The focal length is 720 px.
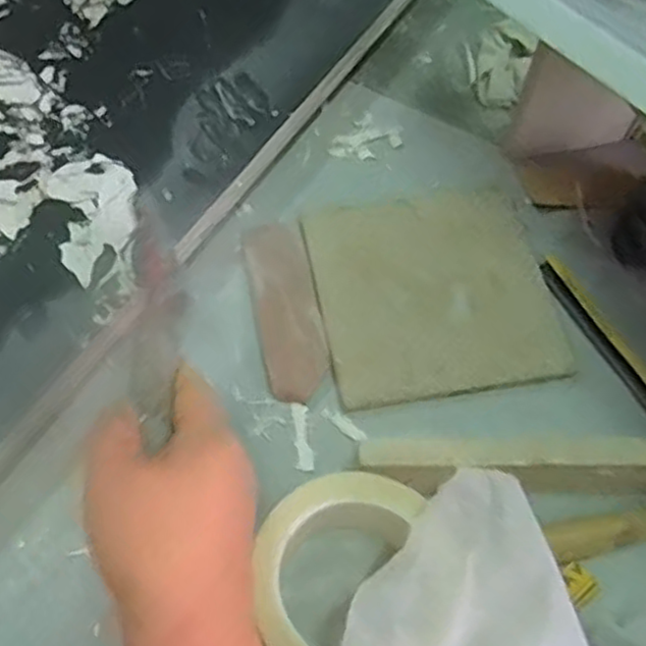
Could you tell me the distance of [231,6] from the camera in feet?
1.85

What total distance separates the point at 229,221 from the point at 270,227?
29 mm

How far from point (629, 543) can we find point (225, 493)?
0.24 m

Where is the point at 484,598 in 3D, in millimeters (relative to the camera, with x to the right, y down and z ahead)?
(72, 122, 319)

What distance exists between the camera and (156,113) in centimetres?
50.7

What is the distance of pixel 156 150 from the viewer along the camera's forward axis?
0.49 meters

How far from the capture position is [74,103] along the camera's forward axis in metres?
0.51

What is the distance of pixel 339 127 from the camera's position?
1.809 feet

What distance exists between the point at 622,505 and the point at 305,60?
0.37 meters

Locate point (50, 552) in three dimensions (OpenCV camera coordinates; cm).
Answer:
(-15.2, 12.8, 39.5)

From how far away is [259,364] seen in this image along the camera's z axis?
44.8 cm

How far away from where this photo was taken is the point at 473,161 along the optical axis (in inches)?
21.07

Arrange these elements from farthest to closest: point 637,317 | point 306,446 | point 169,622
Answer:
point 637,317, point 306,446, point 169,622

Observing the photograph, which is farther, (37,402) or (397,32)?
(397,32)

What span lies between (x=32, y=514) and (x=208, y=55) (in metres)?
0.34

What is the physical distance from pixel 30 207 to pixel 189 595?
29.8cm

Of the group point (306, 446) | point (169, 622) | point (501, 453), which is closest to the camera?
point (169, 622)

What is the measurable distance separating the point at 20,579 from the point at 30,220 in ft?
0.72

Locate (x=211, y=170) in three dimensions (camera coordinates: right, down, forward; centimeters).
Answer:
(-7.5, -10.2, 48.4)

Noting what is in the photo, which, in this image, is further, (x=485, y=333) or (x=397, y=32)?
(x=397, y=32)

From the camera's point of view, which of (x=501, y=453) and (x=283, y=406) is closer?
(x=501, y=453)

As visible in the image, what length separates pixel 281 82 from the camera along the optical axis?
0.53 meters

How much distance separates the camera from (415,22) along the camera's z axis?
62.0cm
